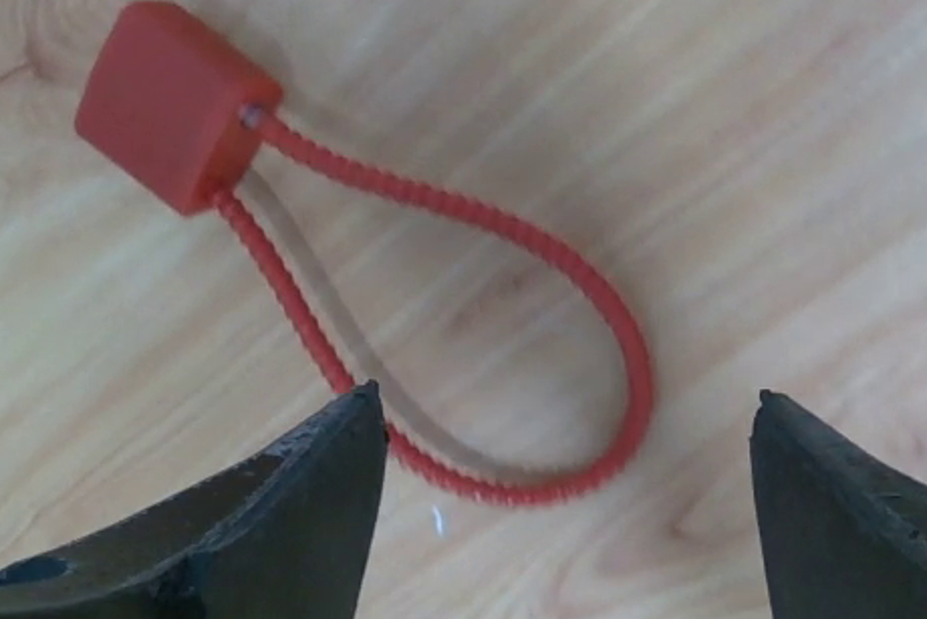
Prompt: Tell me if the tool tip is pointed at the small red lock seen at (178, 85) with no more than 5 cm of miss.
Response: no

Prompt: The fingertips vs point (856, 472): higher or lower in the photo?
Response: higher

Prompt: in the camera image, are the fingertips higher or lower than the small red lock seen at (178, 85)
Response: lower

